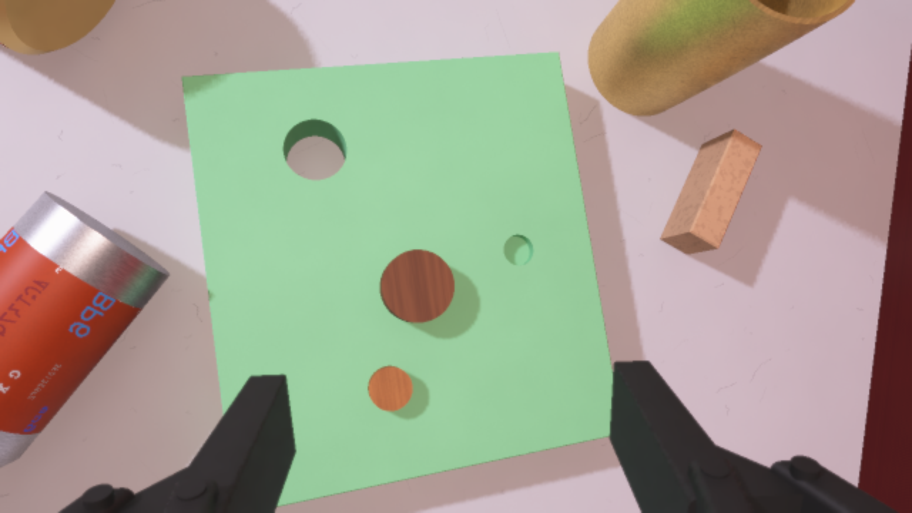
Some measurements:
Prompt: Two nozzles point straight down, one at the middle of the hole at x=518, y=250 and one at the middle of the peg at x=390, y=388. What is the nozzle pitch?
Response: roughly 0.08 m

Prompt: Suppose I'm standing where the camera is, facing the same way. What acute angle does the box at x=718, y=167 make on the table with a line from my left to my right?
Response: roughly 63°

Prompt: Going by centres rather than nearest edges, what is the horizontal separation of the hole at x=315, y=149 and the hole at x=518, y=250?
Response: roughly 0.09 m

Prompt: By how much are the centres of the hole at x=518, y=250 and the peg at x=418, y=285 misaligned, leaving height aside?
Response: roughly 0.05 m

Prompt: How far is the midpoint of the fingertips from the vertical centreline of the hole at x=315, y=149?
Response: roughly 0.09 m

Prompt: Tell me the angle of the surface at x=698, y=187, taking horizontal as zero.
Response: roughly 90°

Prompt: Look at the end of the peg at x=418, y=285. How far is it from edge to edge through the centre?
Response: roughly 0.03 m

